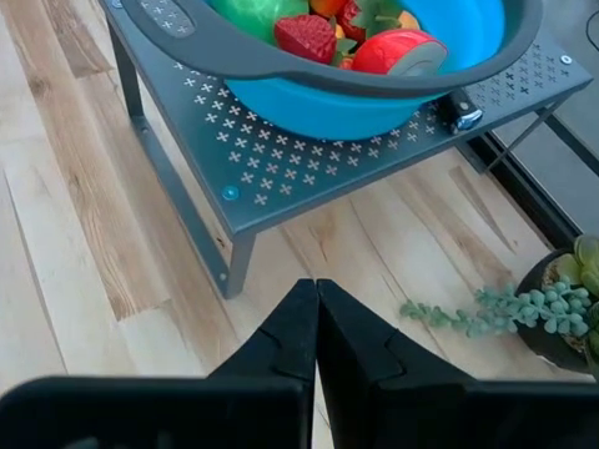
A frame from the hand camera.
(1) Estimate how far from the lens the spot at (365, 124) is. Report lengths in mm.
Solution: 223mm
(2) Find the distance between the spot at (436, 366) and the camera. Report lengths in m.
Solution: 0.063m
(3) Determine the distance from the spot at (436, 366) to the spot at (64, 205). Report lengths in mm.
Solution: 365mm
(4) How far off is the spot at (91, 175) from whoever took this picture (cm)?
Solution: 36.4cm
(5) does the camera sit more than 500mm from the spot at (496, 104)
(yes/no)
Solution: no
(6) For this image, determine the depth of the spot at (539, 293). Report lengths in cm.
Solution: 31.1cm
